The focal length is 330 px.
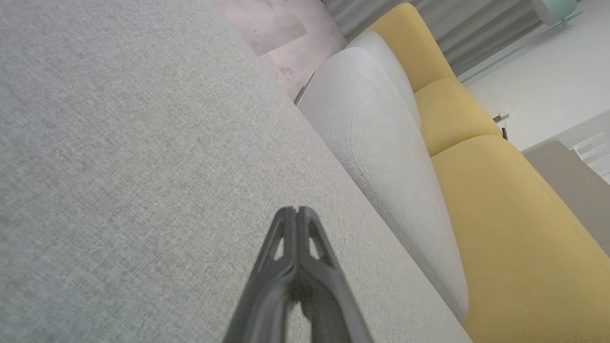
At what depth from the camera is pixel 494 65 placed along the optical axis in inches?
120.18

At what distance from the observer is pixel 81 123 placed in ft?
0.476

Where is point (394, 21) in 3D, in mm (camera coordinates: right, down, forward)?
(694, -1177, 2663)

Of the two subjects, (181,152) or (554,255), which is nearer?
(181,152)

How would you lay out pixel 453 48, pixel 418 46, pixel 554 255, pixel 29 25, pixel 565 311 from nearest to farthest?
1. pixel 29 25
2. pixel 565 311
3. pixel 554 255
4. pixel 418 46
5. pixel 453 48

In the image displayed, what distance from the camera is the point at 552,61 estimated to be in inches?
95.76

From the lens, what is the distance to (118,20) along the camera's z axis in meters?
0.202

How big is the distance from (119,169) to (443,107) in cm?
218.8

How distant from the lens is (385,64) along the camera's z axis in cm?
186.1

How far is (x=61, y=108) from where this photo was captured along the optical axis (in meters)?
0.141

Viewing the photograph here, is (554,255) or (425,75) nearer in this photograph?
(554,255)

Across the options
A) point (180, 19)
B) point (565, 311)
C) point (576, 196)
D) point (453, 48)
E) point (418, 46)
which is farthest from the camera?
point (453, 48)

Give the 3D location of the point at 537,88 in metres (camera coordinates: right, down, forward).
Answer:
(1.542, -0.554, 2.238)

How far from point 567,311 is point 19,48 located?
97.1cm

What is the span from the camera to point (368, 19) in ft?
11.070

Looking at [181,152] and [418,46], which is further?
[418,46]

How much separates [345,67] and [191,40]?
95.9cm

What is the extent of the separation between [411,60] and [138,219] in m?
2.847

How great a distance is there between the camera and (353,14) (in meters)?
3.374

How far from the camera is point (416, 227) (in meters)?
0.684

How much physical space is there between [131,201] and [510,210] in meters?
1.178

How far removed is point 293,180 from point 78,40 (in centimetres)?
16.8

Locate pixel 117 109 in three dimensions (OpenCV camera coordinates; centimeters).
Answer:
(-9.5, -3.2, 16.5)
